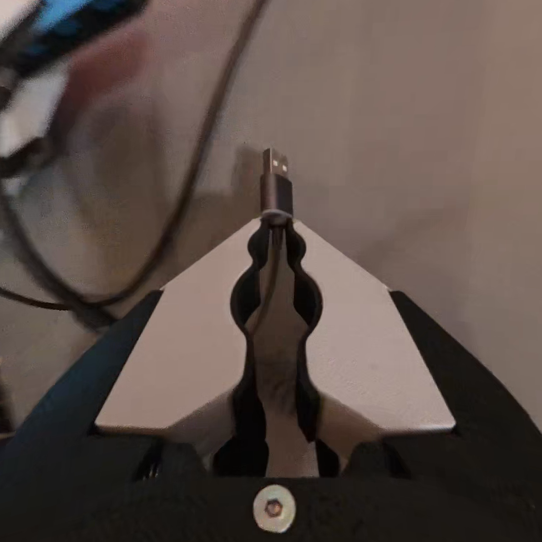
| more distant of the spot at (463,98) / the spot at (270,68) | The spot at (270,68) |
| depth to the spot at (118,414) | 2.7in |
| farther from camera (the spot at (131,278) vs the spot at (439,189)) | The spot at (131,278) |
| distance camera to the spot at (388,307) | 3.6in |
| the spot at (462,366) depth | 3.0in |
